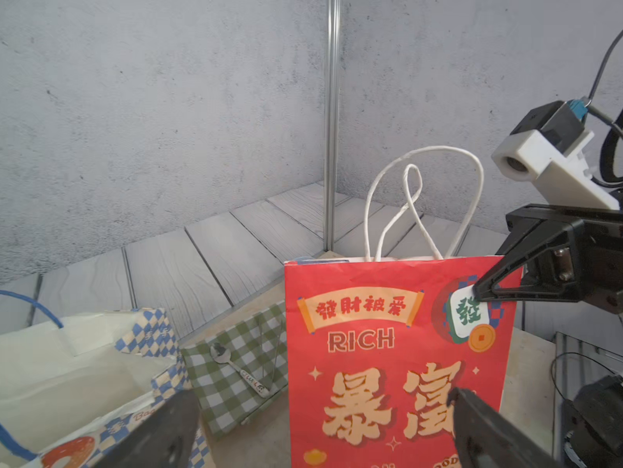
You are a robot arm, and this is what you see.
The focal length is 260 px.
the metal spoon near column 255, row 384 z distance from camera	49.2 centimeters
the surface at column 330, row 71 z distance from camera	77.3 centimeters
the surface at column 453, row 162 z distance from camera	67.2 centimeters
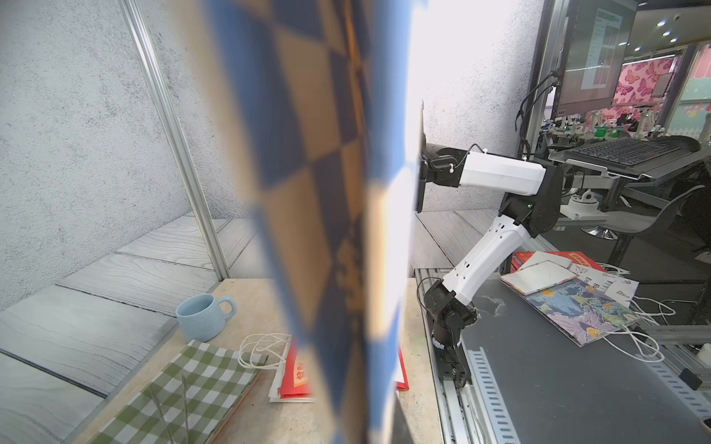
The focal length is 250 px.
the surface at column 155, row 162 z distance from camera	72.1 centimeters
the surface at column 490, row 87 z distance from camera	64.7 centimeters
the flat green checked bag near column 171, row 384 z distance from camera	51.5 centimeters
